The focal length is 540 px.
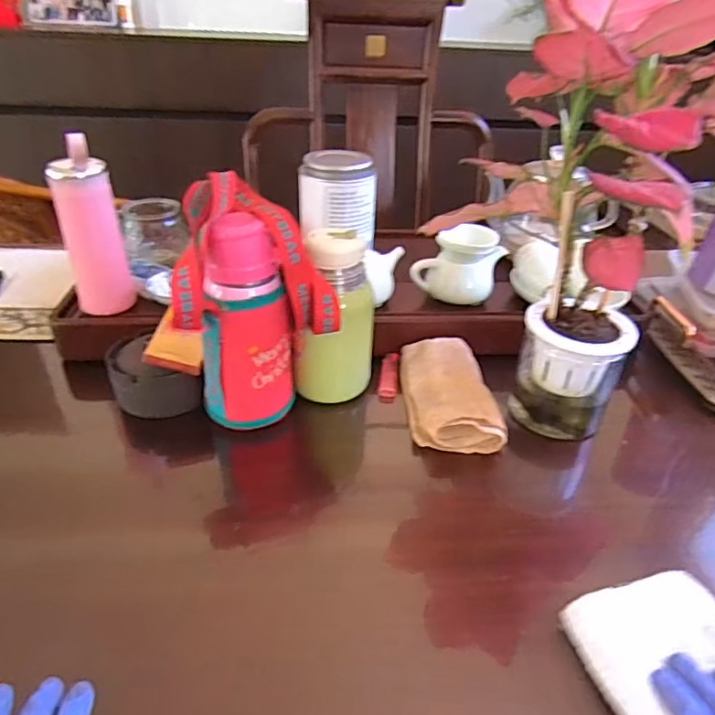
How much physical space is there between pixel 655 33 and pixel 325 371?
411 millimetres

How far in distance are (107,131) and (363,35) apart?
1.211 m

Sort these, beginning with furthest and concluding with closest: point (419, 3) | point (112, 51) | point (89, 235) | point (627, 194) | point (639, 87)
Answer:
point (112, 51) → point (419, 3) → point (89, 235) → point (639, 87) → point (627, 194)

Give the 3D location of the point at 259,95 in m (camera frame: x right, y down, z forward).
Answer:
(-0.377, -1.004, 2.063)

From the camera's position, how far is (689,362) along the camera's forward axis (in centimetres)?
66.6

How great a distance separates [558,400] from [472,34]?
3.327ft

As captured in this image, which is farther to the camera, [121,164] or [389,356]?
[121,164]

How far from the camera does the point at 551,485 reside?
0.641m

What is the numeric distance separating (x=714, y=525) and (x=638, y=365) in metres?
2.150

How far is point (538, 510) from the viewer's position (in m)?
0.659

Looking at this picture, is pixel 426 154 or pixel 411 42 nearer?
pixel 411 42

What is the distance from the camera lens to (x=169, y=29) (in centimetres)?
201.0

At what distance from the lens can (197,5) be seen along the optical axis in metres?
2.100

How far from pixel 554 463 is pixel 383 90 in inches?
40.00

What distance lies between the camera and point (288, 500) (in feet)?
2.203

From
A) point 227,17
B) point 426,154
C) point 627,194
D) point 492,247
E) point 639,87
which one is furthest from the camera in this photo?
point 227,17

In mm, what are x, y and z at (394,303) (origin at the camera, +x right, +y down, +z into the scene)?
(50, -73, 721)

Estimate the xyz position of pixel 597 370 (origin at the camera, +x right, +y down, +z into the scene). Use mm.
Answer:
(243, 13, 546)

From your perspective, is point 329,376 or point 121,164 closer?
point 329,376

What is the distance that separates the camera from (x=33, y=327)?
2.343ft

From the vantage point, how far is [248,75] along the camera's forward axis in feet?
6.624

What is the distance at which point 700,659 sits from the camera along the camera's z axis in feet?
1.225

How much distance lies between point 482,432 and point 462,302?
0.718ft
